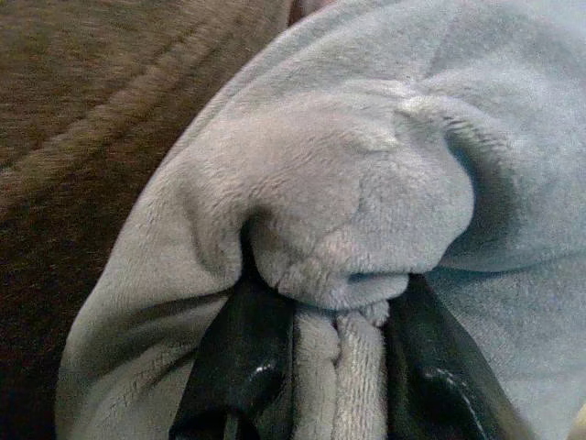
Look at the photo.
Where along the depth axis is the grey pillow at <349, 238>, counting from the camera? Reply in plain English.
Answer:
The grey pillow at <349, 238> has a depth from the camera of 6.3 centimeters.
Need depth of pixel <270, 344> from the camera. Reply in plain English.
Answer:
Pixel <270, 344> has a depth from the camera of 6.4 centimeters.
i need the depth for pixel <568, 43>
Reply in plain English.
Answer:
The estimated depth of pixel <568, 43> from the camera is 7.7 centimeters.
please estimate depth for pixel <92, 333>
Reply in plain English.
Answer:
Looking through the camera, pixel <92, 333> is about 9.5 centimeters away.
